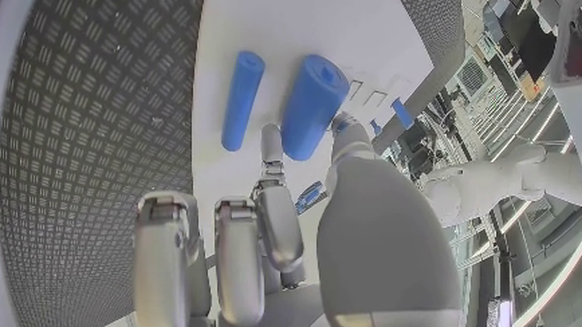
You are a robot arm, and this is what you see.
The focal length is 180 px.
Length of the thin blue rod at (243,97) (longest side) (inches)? 2.0 inches
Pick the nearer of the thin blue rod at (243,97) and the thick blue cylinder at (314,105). the thin blue rod
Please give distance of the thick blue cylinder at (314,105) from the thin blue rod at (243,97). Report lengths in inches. 1.7 inches
